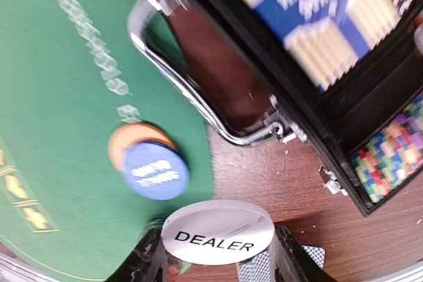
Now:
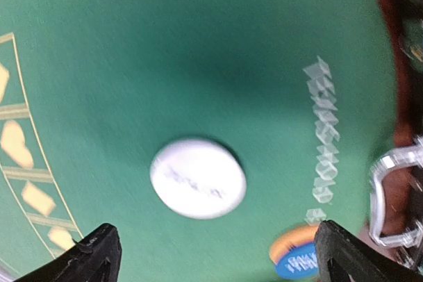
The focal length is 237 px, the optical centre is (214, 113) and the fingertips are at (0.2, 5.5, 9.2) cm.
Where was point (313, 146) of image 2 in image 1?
[82, 44]
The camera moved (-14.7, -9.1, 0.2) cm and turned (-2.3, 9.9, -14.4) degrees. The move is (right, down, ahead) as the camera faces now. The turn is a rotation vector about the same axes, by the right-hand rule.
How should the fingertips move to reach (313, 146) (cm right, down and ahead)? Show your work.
Same point in image 1: (82, 44)
Lens distortion: too large to triangulate
Depth by eye ≈ 11.7 cm
Right of the camera ≈ 5.3 cm
Down from the camera ≈ 1.8 cm
Offset = (right, down, depth) − fingertips = (5.3, 1.8, 11.7) − (0.2, 5.5, 9.2) = (5.1, -3.7, 2.5) cm
Would closing now pinch that exact spot? no
